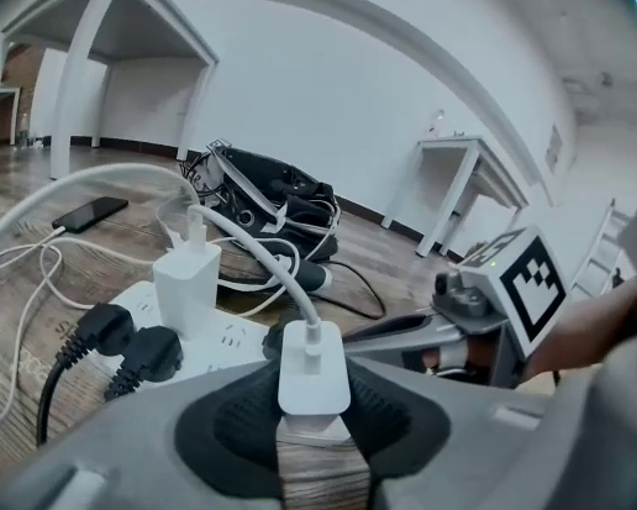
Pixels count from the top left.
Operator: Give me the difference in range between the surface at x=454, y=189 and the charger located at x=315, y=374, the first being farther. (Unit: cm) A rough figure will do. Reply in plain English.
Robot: The surface at x=454, y=189 sits 83 centimetres further back.
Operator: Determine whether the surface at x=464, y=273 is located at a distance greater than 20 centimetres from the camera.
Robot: no
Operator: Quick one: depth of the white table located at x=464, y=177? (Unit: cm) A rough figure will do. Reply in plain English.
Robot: Roughly 87 centimetres.
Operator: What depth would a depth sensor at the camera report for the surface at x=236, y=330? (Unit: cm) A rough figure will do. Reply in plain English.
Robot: It's roughly 15 centimetres from the lens.
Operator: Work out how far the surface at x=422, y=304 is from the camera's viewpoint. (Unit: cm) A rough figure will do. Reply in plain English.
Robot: Approximately 44 centimetres.
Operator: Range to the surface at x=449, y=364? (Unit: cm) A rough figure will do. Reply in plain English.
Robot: Approximately 11 centimetres.
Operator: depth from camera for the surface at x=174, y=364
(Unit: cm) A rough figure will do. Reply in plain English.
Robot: I'd say 9 centimetres.
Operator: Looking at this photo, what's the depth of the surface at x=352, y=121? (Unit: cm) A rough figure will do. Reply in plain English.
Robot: About 118 centimetres from the camera.
